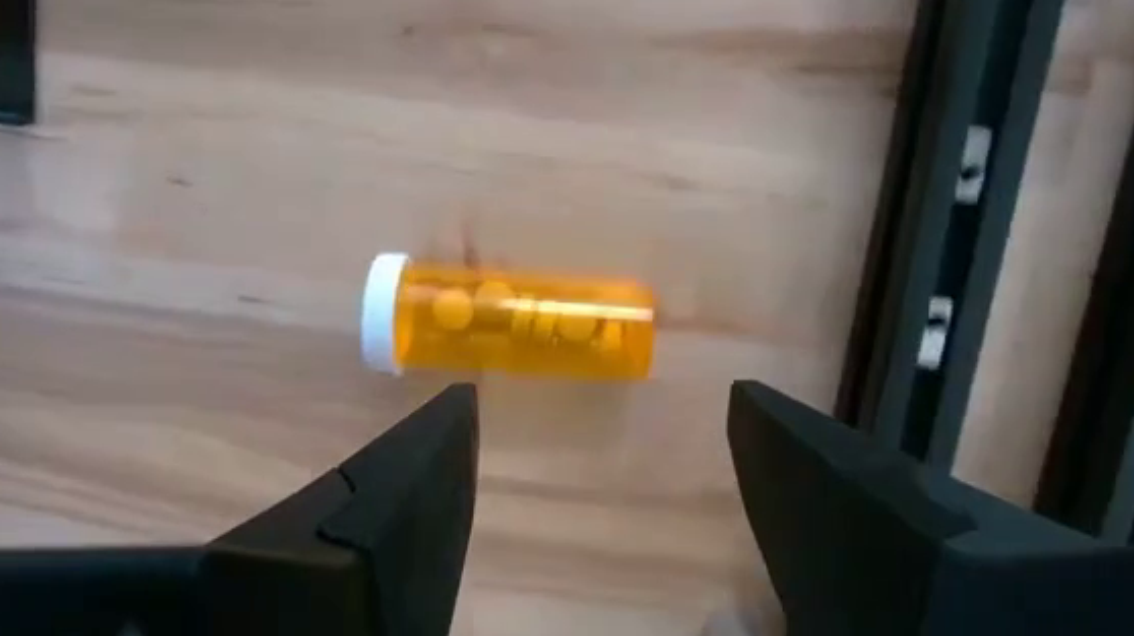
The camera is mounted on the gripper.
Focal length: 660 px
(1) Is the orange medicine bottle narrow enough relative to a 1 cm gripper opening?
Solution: no
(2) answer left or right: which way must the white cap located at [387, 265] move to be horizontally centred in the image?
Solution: right
